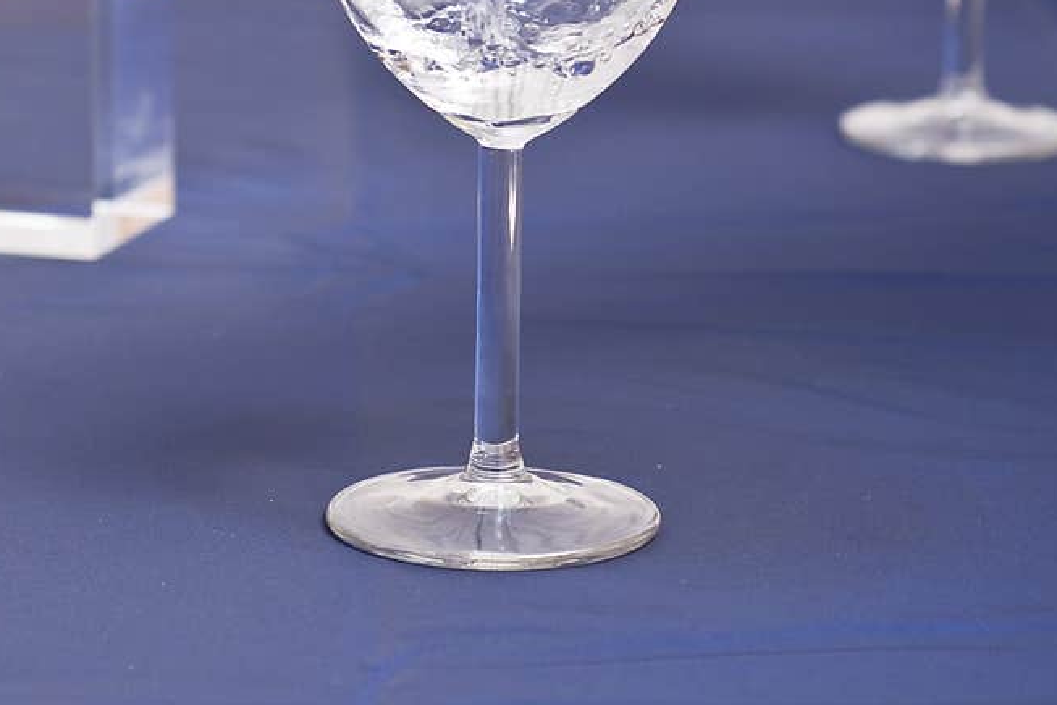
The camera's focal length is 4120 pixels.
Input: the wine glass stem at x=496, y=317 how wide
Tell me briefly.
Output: The wine glass stem at x=496, y=317: about 0.008 m.
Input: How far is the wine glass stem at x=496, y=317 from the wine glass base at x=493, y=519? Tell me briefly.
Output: Around 0.041 m.
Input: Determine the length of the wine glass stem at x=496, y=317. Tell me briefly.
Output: It comes to about 0.066 m.
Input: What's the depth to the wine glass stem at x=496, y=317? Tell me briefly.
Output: About 0.823 m.
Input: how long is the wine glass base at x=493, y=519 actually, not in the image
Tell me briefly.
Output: Looks like 0.065 m.
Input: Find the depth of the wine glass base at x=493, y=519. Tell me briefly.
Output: Its depth is about 0.812 m.
